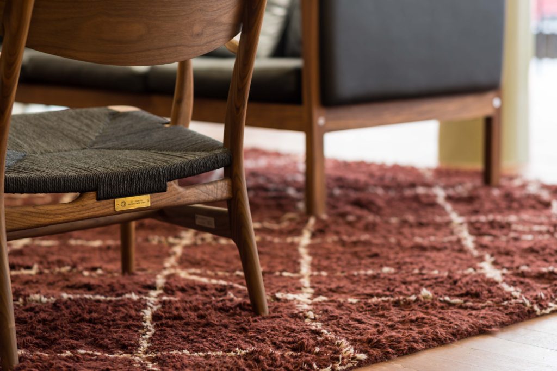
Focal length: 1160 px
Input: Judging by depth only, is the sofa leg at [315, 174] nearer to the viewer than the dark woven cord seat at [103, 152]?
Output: no
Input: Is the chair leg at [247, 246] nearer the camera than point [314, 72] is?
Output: yes
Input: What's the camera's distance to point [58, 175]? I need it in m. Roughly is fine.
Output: The camera is 2.15 m from point [58, 175].
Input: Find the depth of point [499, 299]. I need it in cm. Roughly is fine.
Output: 257 cm.
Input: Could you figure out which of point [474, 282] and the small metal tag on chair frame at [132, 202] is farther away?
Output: point [474, 282]
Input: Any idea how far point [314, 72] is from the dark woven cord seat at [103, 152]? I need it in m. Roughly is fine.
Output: roughly 1.17 m
